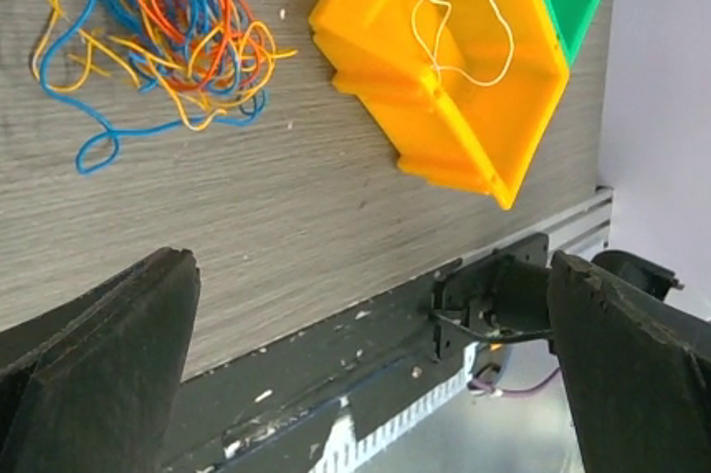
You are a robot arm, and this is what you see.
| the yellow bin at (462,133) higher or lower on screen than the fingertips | higher |
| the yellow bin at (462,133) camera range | 371 millimeters |
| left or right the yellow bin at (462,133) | right |
